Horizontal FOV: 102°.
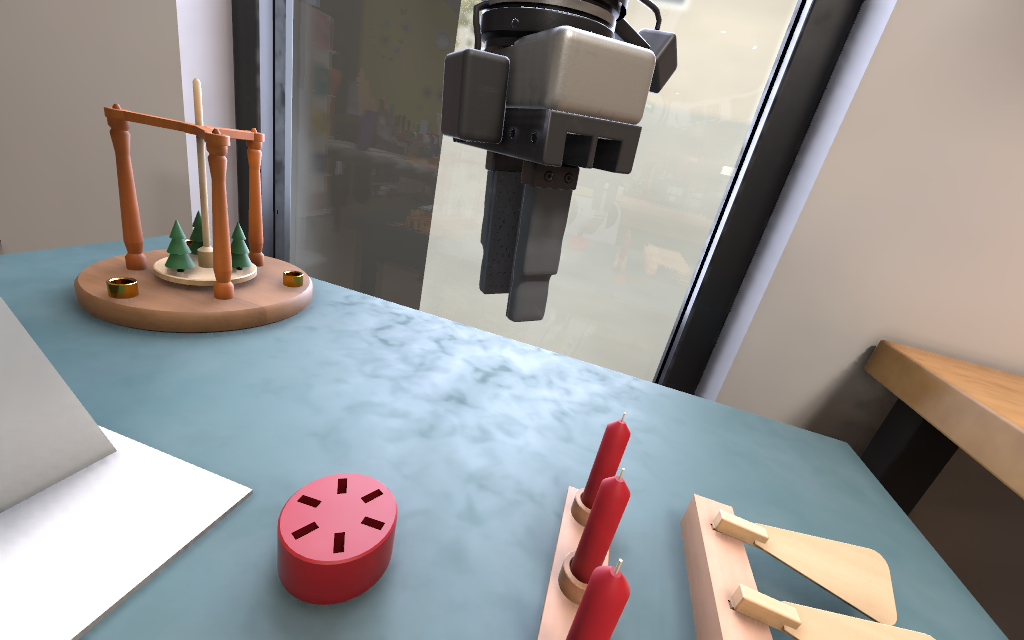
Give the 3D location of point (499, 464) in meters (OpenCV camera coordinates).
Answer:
(-0.009, 0.103, 0.299)

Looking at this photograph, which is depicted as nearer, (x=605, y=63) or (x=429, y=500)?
(x=605, y=63)

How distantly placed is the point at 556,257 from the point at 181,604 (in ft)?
0.75

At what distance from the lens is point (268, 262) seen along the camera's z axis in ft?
1.69

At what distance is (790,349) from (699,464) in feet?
0.82

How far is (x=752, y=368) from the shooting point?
52.1 cm

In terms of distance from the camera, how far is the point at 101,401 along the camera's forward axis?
0.28m

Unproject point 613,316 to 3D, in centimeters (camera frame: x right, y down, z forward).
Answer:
(56.8, -2.0, 234.1)

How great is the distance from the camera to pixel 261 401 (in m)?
0.31

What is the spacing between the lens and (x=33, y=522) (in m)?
0.19

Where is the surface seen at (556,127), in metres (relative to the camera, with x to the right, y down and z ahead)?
(0.017, -0.075, 0.162)

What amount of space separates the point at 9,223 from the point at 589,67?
3.884 feet

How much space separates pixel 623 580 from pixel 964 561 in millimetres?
686

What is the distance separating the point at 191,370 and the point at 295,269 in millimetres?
214

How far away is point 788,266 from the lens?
47.6 cm

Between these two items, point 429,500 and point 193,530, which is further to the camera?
point 429,500

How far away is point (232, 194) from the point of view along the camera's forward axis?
2.421 feet

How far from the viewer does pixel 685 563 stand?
253 millimetres

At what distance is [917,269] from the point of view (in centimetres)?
44.5

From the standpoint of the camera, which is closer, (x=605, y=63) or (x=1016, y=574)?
(x=605, y=63)

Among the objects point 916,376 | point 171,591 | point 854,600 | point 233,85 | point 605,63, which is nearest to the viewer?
point 605,63

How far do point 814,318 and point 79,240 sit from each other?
1.18 metres

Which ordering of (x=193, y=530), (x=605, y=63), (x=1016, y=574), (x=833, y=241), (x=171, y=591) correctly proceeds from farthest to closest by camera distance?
(x=1016, y=574) → (x=833, y=241) → (x=193, y=530) → (x=171, y=591) → (x=605, y=63)
